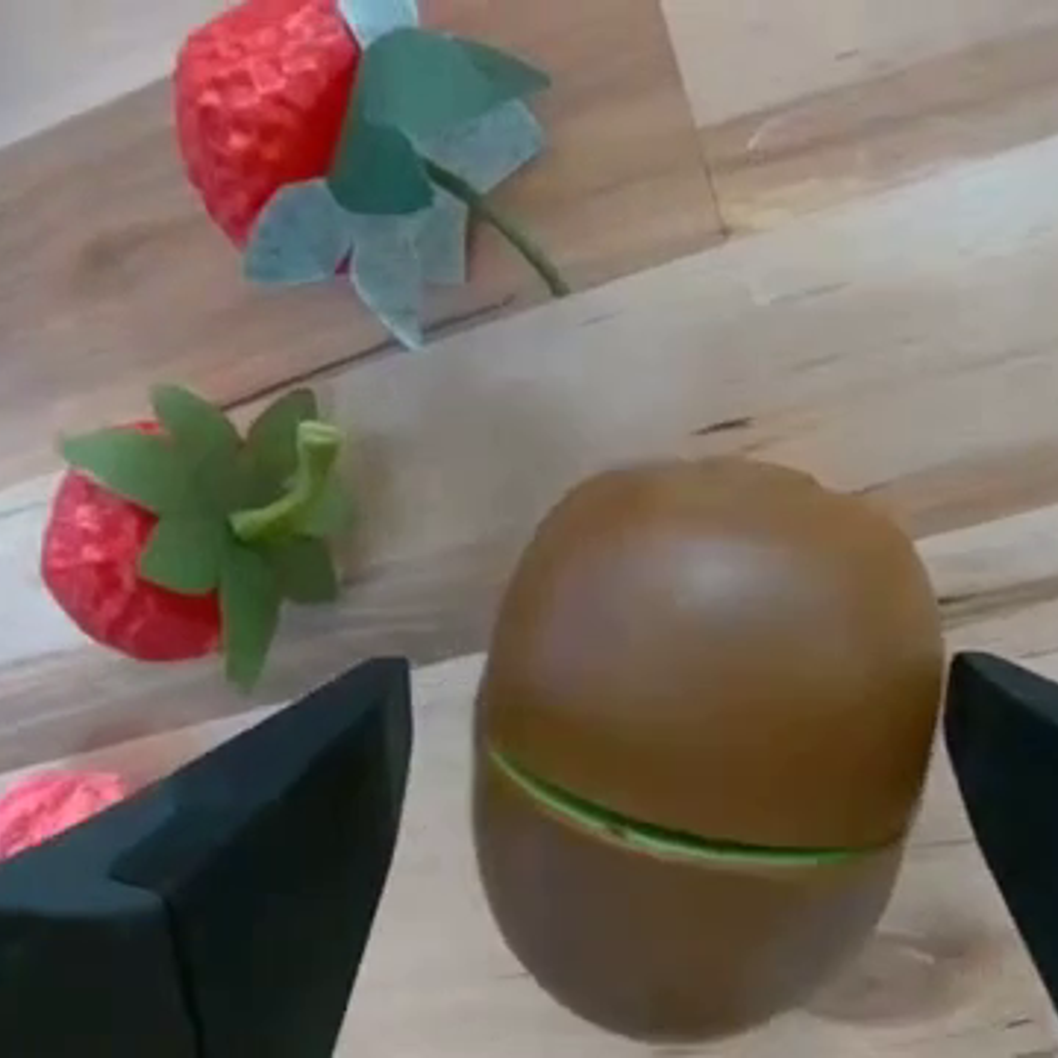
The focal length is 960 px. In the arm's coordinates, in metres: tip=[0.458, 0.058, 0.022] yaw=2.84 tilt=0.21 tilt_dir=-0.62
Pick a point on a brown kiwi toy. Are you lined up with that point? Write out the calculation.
Brown kiwi toy: at (709, 695)
Going straight down, the gripper lands at: (691, 691)
Gap right in the picture ~ 0.004 m
Gap up in the picture ~ 0.008 m
Picture right, in the arm's axes = (cos(yaw), sin(yaw)) = (cos(2.84), sin(2.84)) = (-0.955, 0.297)
Picture up, in the arm's axes = (-sin(yaw), cos(yaw)) = (-0.297, -0.955)
Move = gap right * picture right + gap up * picture up = 0.004 * (-0.955, 0.297) + 0.008 * (-0.297, -0.955) = (-0.006, -0.006) m
New position = tip + move = (0.458, 0.058) + (-0.006, -0.006) = (0.452, 0.052) m
Length of the move = sqrt((-0.006)**2 + (-0.006)**2) = 0.008 m
Lined up (within 0.02 m)? 0.008 < 0.02, so yes
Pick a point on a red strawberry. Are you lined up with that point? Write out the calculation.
Red strawberry: at (265, 63)
Going straight down, the gripper lands at: (691, 691)
Gap right in the picture ~ -0.044 m
Gap up in the picture ~ 0.067 m
Picture right, in the arm's axes = (cos(yaw), sin(yaw)) = (cos(2.84), sin(2.84)) = (-0.955, 0.297)
Picture up, in the arm's axes = (-sin(yaw), cos(yaw)) = (-0.297, -0.955)
Move = gap right * picture right + gap up * picture up = -0.044 * (-0.955, 0.297) + 0.067 * (-0.297, -0.955) = (0.022, -0.077) m
New position = tip + move = (0.458, 0.058) + (0.022, -0.077) = (0.480, -0.019) m
Length of the move = sqrt(0.022**2 + (-0.077)**2) = 0.080 m
Lined up (within 0.02 m)? 0.080 >= 0.02, so no
